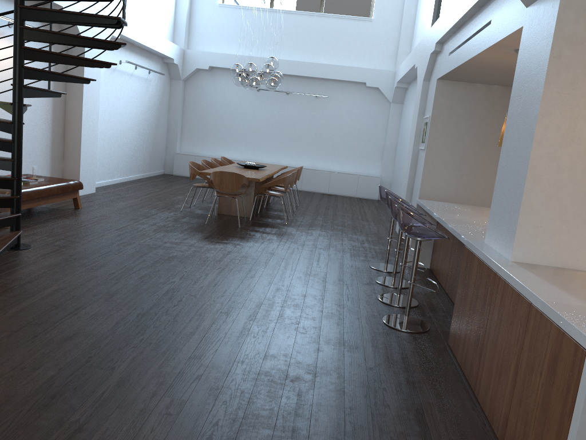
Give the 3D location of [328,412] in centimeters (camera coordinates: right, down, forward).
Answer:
(20, 107, 283)

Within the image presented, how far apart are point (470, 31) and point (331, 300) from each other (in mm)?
3372

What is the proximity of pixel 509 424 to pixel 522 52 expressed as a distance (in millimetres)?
2428

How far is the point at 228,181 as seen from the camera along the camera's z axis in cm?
762

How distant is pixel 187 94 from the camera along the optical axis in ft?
45.7

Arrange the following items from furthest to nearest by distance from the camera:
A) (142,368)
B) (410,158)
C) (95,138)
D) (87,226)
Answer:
1. (95,138)
2. (410,158)
3. (87,226)
4. (142,368)

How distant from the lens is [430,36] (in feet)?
25.9

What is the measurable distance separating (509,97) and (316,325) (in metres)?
5.08

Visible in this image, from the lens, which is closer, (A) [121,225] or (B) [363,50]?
(A) [121,225]

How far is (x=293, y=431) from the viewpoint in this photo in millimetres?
2614

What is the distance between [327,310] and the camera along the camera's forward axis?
4485 millimetres

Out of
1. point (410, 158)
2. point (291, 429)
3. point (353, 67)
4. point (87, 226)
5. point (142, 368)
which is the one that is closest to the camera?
point (291, 429)

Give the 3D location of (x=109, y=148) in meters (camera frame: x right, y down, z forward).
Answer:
(-3.81, -1.49, 10.50)

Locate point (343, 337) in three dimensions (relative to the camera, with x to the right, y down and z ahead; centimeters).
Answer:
(39, 91, 392)

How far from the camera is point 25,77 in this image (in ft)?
16.7

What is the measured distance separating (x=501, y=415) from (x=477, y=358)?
548 mm

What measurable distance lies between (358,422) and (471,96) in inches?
232

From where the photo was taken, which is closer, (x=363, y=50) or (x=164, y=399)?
(x=164, y=399)

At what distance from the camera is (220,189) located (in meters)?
7.68

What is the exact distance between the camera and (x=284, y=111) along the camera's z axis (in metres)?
13.8

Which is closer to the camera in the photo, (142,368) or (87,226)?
(142,368)

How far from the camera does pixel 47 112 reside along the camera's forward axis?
26.8 ft

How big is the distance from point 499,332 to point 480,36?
3.40m
